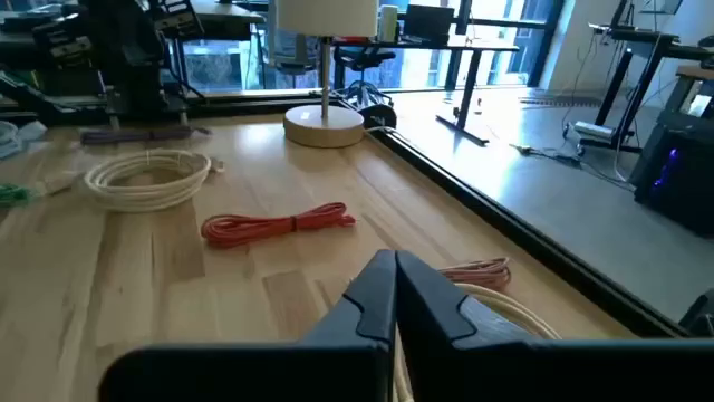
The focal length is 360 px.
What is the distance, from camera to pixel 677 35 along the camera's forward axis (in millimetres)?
2726

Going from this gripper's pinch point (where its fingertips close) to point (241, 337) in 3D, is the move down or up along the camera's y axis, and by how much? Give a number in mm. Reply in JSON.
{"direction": "down", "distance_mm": 84}

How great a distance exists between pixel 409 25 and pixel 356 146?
7.534 feet

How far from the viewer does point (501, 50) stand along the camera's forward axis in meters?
2.883

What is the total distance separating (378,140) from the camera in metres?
0.652

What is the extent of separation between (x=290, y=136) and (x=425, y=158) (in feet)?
0.760

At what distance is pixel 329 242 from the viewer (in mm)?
383

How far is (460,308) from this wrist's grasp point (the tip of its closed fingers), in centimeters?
4.1

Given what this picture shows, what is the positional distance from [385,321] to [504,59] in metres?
5.407

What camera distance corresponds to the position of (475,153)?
121.82 inches

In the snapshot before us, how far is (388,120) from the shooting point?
72.7 cm

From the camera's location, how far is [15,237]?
349 millimetres

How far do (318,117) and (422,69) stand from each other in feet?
12.400

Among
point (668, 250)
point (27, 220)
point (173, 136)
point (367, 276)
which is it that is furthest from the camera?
point (668, 250)

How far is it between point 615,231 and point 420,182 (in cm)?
220.2

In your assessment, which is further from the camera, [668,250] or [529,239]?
[668,250]

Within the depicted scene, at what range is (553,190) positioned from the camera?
2.616 meters

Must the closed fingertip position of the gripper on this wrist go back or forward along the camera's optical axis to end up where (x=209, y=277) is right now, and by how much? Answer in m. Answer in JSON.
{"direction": "forward", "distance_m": 0.216}

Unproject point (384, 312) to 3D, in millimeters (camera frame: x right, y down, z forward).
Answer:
(4, 21, 68)

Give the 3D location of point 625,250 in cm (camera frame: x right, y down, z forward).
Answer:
(146.0, 27.1, 200.3)

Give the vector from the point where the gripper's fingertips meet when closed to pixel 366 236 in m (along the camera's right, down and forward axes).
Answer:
(-0.008, 0.019, 0.290)

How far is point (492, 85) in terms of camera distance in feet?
16.285

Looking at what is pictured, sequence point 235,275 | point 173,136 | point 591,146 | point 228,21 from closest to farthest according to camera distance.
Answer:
1. point 235,275
2. point 173,136
3. point 228,21
4. point 591,146

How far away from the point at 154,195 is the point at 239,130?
0.274m

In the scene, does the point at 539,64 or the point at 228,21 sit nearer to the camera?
the point at 228,21

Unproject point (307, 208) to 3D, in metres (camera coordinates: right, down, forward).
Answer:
(-0.069, 0.007, 0.439)

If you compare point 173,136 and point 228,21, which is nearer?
point 173,136
